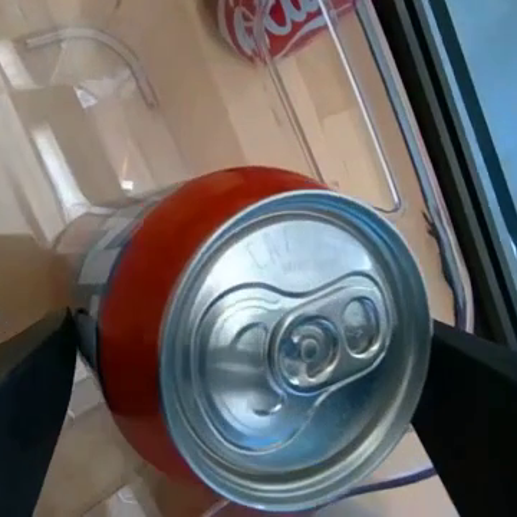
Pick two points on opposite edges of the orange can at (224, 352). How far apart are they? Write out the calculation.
Actual size ≈ 6.2 cm
Opposite edges: (104, 393), (424, 286)
Size in pixels = √((424 − 104)² + (393 − 286)²) = 337 px
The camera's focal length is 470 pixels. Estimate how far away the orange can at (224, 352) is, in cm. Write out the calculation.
Depth = focal length × actual size ÷ size in pixels = 470 × 6.2 ÷ 337 = 8.6 cm
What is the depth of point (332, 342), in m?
0.083
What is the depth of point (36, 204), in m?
0.184
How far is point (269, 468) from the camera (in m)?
0.082
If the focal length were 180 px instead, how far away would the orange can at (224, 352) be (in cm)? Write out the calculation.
Depth = focal length × actual size ÷ size in pixels = 180 × 6.2 ÷ 337 = 3.3 cm
